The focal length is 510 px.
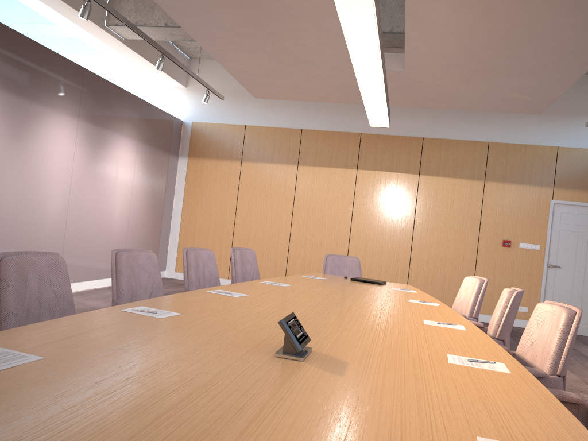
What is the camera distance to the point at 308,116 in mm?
9326

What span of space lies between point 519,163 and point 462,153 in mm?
931

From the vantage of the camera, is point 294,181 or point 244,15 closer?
point 244,15

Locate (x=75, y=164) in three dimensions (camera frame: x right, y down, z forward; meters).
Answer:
(-2.93, -0.75, 6.83)

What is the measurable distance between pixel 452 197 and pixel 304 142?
280 cm

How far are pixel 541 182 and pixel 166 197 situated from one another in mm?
6581

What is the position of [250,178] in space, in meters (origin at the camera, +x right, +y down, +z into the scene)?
(-0.82, -0.78, 9.51)

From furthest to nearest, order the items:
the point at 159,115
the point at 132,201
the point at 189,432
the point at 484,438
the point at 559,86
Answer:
the point at 159,115, the point at 132,201, the point at 559,86, the point at 484,438, the point at 189,432

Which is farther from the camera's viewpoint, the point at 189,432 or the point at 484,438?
the point at 484,438

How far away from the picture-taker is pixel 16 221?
591cm

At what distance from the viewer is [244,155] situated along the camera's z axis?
31.3 ft

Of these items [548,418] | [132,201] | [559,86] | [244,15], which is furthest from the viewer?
[132,201]

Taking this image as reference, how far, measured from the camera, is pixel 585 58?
188 inches

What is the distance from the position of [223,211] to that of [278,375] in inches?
319

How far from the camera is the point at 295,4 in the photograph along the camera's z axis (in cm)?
429

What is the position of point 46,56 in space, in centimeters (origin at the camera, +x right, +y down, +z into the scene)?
(-296, -196, 609)

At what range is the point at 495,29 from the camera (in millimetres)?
4351

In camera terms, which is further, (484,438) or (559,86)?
(559,86)

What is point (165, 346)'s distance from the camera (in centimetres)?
181

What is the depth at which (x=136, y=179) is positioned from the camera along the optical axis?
839cm

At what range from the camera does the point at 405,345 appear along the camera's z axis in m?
2.29

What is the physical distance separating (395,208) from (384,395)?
24.9 ft

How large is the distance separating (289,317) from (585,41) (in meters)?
4.02
